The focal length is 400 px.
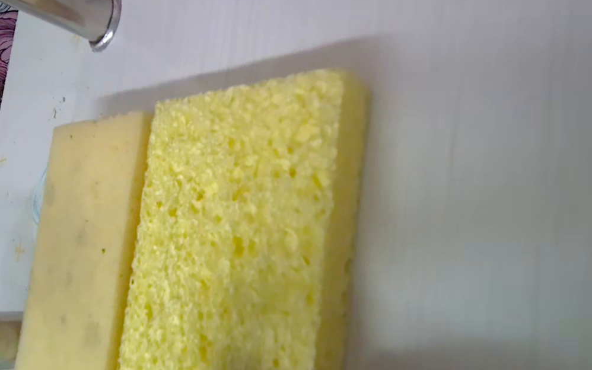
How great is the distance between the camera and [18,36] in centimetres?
46.7

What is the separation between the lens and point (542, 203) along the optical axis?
9.0 centimetres

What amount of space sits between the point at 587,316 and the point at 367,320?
4.2 centimetres

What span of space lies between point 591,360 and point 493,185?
34 millimetres

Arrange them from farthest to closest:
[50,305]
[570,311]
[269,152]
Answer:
[50,305] > [269,152] > [570,311]

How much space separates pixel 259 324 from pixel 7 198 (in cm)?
44.6

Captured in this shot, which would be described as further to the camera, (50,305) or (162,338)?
(50,305)

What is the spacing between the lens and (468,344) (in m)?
0.093

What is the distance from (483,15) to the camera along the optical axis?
102 mm

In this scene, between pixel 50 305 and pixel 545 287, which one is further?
pixel 50 305

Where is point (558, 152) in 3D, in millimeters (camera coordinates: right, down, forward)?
(51, -6, 90)

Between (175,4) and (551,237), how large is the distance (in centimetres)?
15.8

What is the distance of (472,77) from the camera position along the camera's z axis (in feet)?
0.332

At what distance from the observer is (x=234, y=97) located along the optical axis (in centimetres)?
12.1

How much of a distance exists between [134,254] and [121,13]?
0.129 meters

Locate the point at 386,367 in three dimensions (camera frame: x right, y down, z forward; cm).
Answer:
(2.1, 4.1, 10.1)

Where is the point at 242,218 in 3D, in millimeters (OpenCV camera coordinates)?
(-16, 9, 112)

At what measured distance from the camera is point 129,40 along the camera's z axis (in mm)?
190

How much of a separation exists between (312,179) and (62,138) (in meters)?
0.132

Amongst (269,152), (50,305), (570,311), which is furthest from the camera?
(50,305)

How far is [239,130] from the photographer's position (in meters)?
0.117

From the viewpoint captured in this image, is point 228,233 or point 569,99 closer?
point 569,99

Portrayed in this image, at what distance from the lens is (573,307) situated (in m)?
0.085
